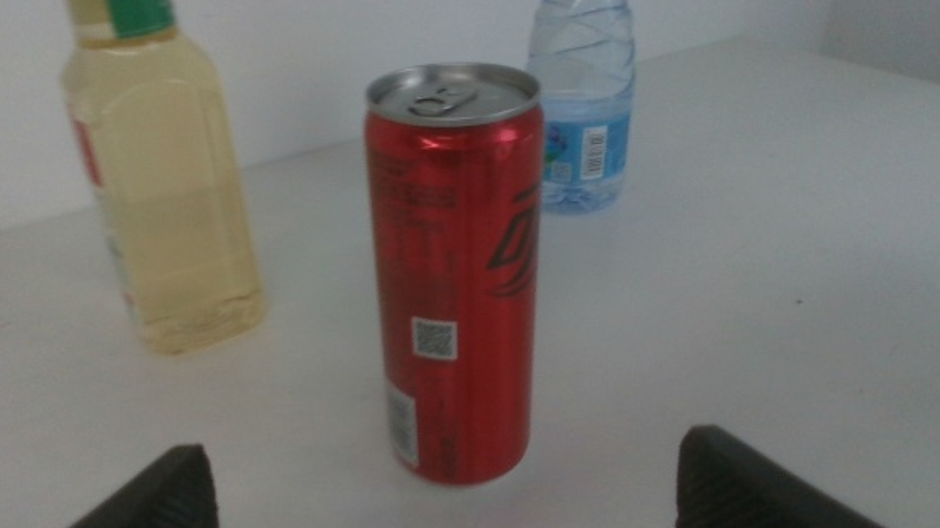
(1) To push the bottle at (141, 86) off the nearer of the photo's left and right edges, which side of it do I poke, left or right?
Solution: right
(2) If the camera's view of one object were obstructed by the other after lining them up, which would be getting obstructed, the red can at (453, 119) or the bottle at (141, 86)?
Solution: the bottle
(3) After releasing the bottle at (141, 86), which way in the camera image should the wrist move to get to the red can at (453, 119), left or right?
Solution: right
